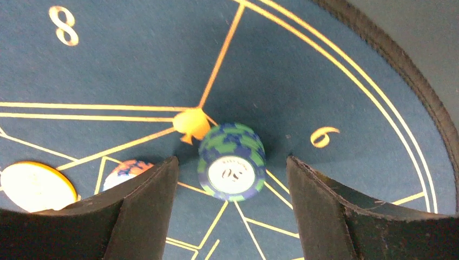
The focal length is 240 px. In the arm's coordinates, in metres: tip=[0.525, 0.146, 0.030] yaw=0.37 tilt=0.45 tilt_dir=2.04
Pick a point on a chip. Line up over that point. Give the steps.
Chip: pixel (39, 189)
Going straight down, the gripper lands at: (230, 174)
Error right in the image ~ -0.133 m
Error up in the image ~ -0.017 m
Image right, in the arm's axes = (cos(yaw), sin(yaw)) = (cos(0.37), sin(0.37)) = (0.932, 0.362)
Image up, in the arm's axes = (-sin(yaw), cos(yaw)) = (-0.362, 0.932)
Move = error right * image right + error up * image up = -0.133 * (0.932, 0.362) + (-0.017) * (-0.362, 0.932) = (-0.118, -0.064) m
Goal = tip + move = (0.525, 0.146) + (-0.118, -0.064) = (0.407, 0.082) m
Distance to move = sqrt((-0.118)**2 + (-0.064)**2) = 0.134 m
Lined up already (within 0.02 m)? 0.134 >= 0.02, so no
